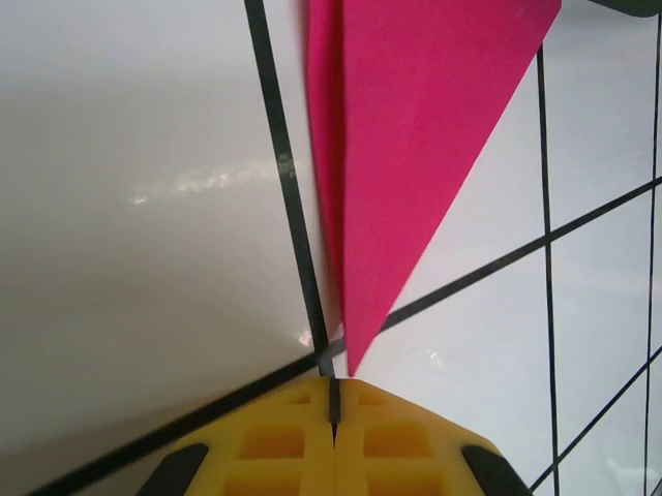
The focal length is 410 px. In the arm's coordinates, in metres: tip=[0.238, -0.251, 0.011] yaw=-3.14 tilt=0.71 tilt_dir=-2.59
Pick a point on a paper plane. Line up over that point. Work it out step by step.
Paper plane: at (414, 155)
Going straight down, the gripper lands at: (325, 392)
Error right in the picture ≈ 0.025 m
Error up in the picture ≈ 0.056 m
Picture right, in the arm's axes = (cos(yaw), sin(yaw)) = (cos(-3.14), sin(-3.14)) = (-1.000, -0.002)
Picture up, in the arm's axes = (-sin(yaw), cos(yaw)) = (0.002, -1.000)
Move = error right × picture right + error up × picture up = 0.025 × (-1.000, -0.002) + 0.056 × (0.002, -1.000) = (-0.025, -0.056) m
Target = tip + move = (0.238, -0.251) + (-0.025, -0.056) = (0.213, -0.307) m
Length of the move = √((-0.025)² + (-0.056)²) = 0.061 m
Already lined up (within 0.02 m)? 0.061 ≥ 0.02, so no
